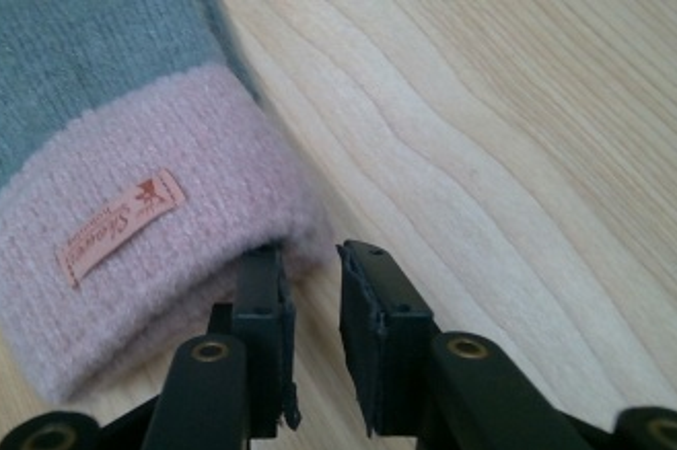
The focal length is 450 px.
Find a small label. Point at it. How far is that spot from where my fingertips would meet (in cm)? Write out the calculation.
Where the fingertips would meet: pixel (308, 272), depth ≈ 11.2 cm
Small label: pixel (153, 198), depth ≈ 11.8 cm
Forward = object depth − fingertip depth = 11.8 − 11.2 = 0.6 cm
Right of the fingertips ≈ -4.0 cm
Down from the fingertips ≈ -1.9 cm
Total distance = √(forward² + right² + down²) = √(0.6² + (-4.0)² + (-1.9)²) = 4.5 cm
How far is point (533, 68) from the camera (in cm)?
13.8
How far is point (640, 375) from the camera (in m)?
0.115
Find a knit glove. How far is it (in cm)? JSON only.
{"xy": [73, 128], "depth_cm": 13.4}
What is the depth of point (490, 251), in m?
0.126
